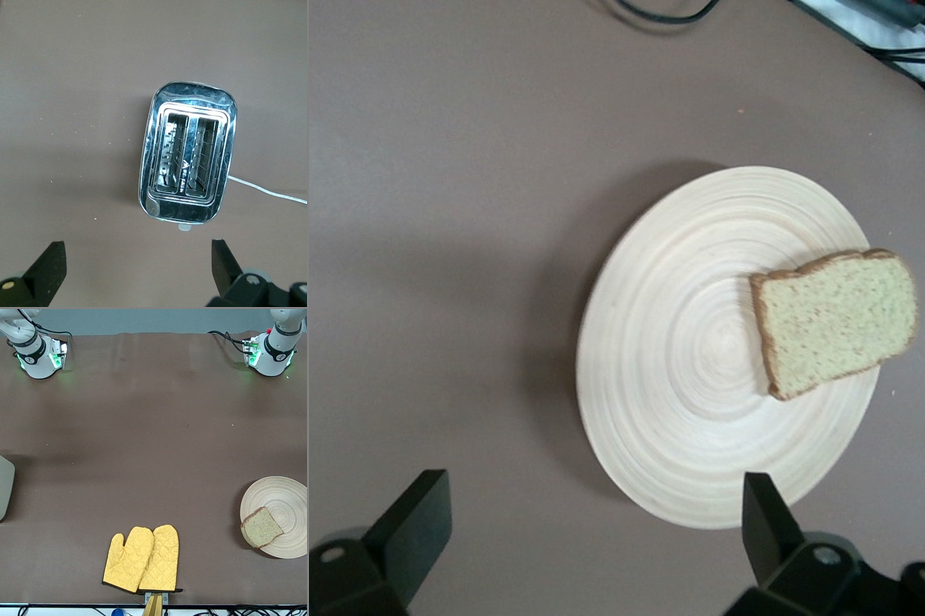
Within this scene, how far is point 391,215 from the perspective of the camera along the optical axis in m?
0.321

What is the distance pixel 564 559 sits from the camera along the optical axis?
1.342ft

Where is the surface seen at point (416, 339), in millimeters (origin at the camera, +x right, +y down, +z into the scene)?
(-135, 21, 337)

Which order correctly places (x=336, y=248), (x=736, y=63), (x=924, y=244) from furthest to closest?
(x=924, y=244), (x=736, y=63), (x=336, y=248)

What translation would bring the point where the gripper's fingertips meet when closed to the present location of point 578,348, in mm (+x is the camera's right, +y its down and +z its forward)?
(-20, -35, 196)

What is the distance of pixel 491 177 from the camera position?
0.343 m

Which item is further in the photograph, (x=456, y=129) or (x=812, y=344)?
(x=812, y=344)

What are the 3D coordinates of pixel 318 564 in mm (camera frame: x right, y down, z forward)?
(-61, 52, 102)

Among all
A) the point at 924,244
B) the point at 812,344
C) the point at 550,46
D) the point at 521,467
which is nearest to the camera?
the point at 550,46

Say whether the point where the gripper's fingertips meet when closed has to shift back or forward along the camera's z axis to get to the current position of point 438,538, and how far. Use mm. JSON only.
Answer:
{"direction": "back", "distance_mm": 20}

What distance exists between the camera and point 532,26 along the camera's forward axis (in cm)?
34.0

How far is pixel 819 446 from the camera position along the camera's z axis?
477mm

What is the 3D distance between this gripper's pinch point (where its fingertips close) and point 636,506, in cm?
29.4

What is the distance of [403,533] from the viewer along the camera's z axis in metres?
0.120

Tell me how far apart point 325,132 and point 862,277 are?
0.418 m

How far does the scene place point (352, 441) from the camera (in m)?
0.330

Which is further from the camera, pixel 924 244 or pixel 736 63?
pixel 924 244

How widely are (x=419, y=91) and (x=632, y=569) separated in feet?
1.361

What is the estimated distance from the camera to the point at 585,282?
38.5 cm

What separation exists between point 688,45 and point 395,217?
10.07 inches

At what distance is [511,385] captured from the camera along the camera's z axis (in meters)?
0.371

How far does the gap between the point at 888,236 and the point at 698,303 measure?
0.246 metres

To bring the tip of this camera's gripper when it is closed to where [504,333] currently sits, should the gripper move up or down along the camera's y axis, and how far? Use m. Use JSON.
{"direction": "up", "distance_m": 0.046}

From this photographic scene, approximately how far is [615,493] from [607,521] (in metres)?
0.025

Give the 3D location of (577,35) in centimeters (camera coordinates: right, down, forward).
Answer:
(-2.8, -19.3, 35.3)

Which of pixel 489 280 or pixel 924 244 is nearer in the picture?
pixel 489 280

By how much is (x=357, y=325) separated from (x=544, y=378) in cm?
13.4
